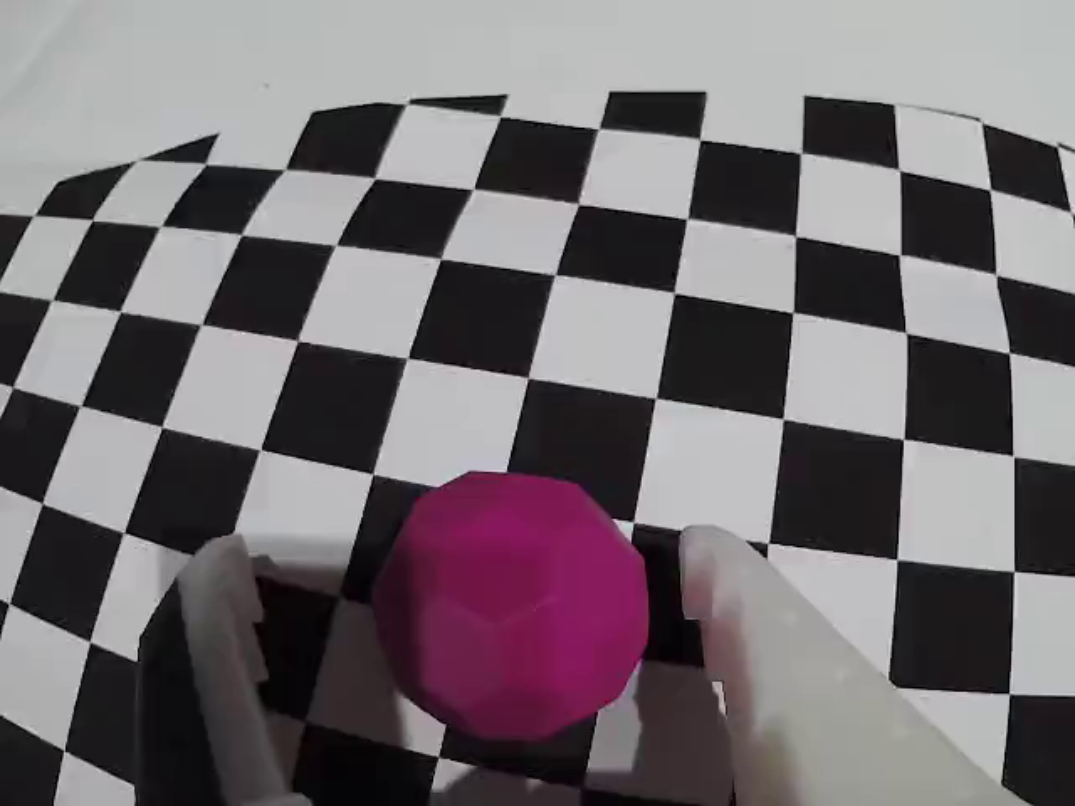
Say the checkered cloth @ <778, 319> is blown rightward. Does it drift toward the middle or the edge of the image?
the edge
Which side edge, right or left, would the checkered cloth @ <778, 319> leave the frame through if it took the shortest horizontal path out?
right
